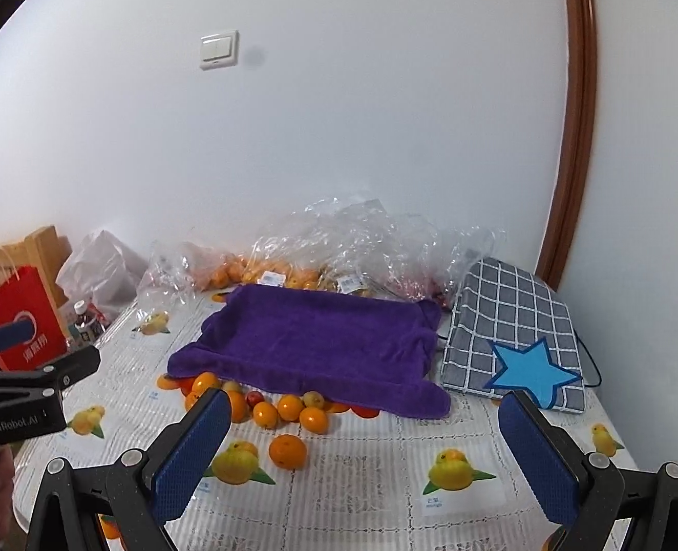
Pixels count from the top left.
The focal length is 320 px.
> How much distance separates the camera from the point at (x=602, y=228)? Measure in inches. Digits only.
19.1
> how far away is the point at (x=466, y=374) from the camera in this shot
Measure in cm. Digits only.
40.8
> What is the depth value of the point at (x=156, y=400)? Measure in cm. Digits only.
37.0
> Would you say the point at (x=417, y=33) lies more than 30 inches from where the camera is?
No.
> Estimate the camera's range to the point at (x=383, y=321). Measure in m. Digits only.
0.544
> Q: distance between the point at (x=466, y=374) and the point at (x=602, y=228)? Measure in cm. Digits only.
45.1
